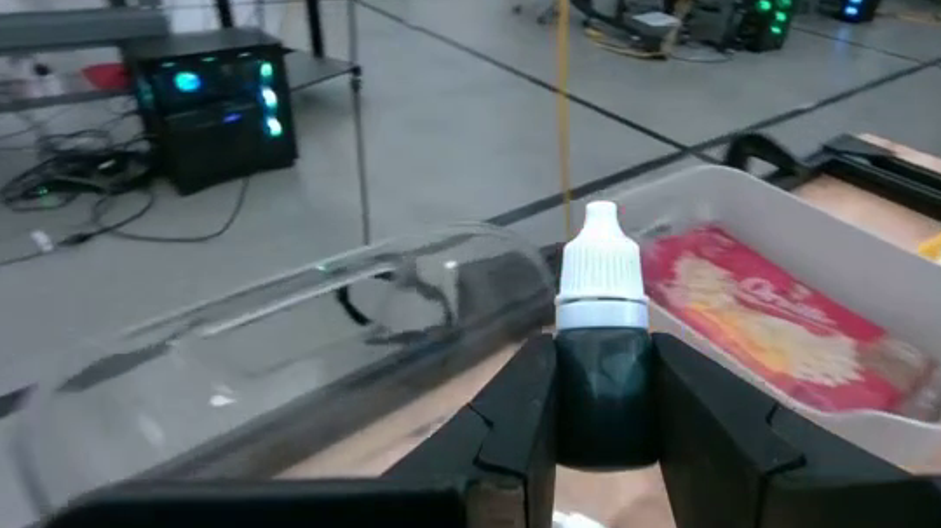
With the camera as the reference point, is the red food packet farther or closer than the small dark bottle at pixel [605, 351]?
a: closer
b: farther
b
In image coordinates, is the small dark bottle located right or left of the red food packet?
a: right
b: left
b
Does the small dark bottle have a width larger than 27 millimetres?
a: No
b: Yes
a
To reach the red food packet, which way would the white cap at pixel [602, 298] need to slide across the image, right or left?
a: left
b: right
b
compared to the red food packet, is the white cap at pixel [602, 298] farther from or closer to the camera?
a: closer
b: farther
a
